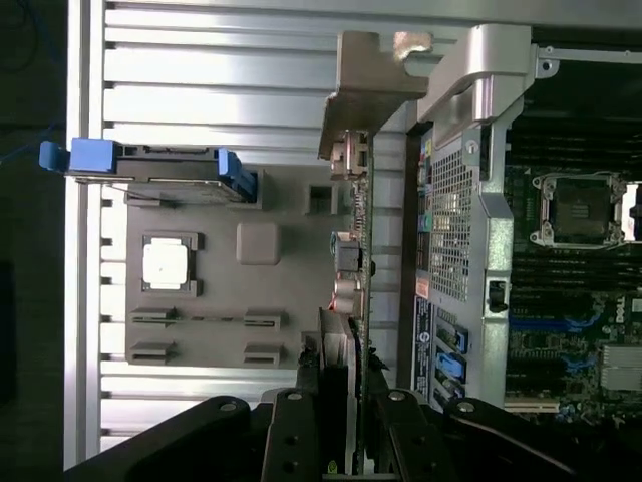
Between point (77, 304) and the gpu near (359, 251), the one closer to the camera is the gpu near (359, 251).
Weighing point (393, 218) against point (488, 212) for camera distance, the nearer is point (488, 212).
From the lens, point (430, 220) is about 14.1 inches away.
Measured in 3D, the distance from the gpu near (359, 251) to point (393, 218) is 11.0 inches.
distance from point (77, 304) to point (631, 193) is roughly 22.5 inches
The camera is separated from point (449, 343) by 13.8 inches.
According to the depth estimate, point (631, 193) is 15.3 inches from the camera.
